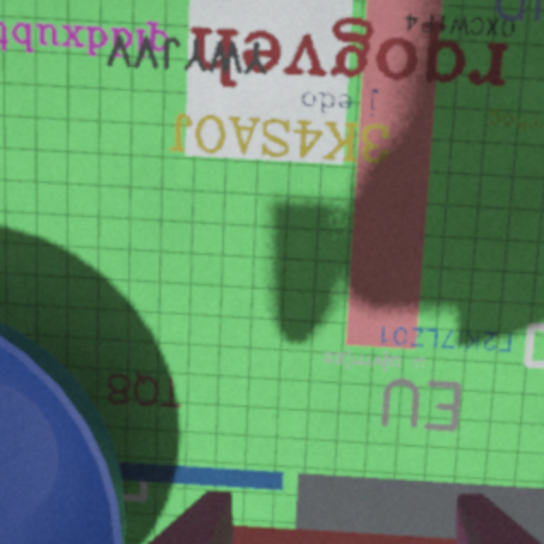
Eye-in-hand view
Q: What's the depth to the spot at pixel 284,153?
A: about 0.241 m
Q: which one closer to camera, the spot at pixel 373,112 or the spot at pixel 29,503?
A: the spot at pixel 373,112
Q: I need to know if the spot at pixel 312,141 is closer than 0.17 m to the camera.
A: no
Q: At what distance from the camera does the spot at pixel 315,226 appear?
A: about 0.245 m
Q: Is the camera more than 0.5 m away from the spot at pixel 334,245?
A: no
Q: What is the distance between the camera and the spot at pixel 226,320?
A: about 0.257 m
